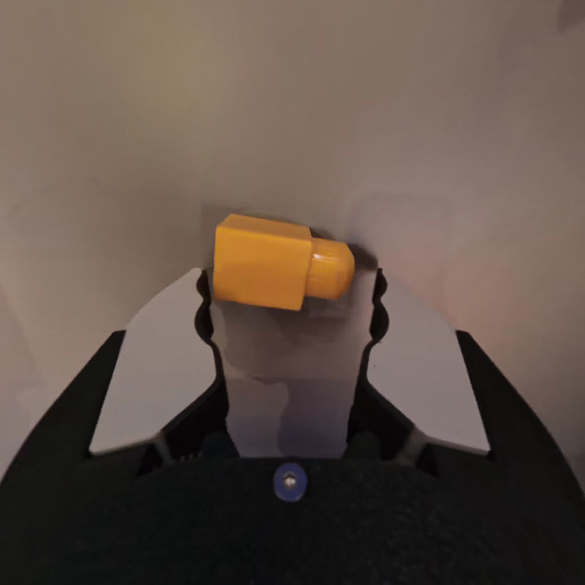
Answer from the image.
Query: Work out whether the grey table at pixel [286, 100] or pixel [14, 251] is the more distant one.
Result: pixel [14, 251]
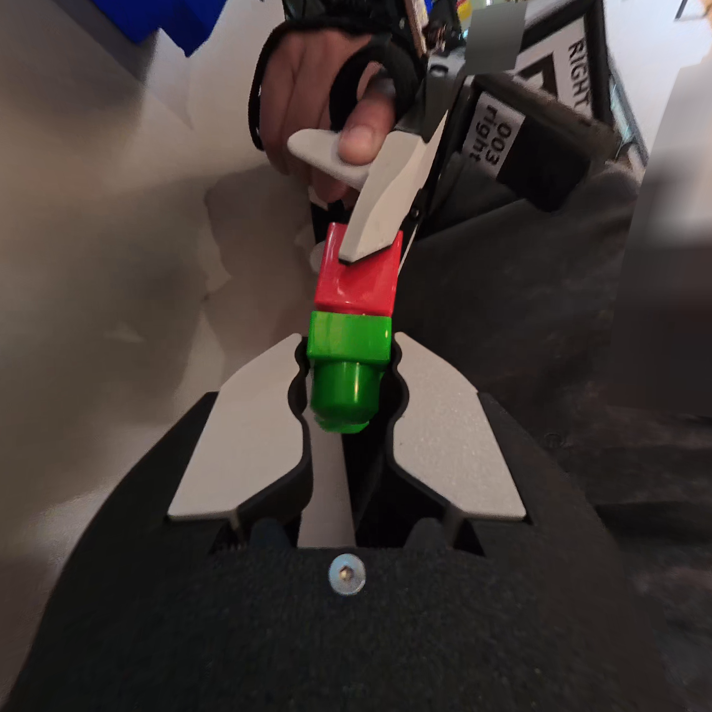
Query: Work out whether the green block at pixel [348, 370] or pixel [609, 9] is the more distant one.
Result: pixel [609, 9]
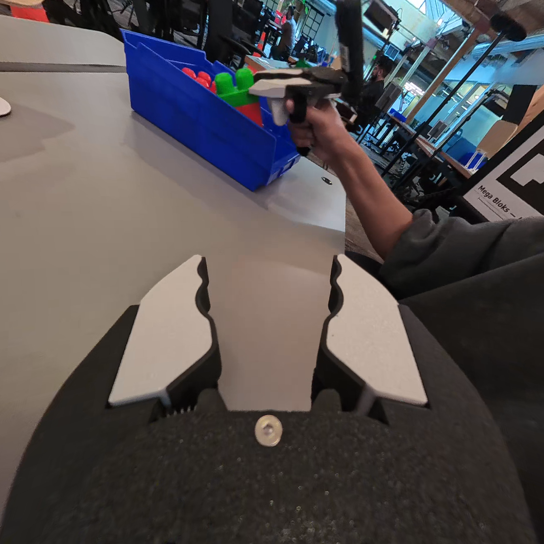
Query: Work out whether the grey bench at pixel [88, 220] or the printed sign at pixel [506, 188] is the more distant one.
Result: the printed sign
